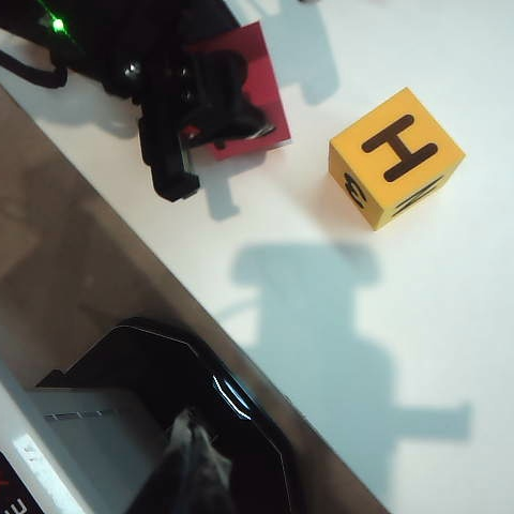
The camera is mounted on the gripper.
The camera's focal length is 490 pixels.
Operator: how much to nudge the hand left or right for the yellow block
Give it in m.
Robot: 0.088 to the right
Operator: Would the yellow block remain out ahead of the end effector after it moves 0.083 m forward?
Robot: Yes
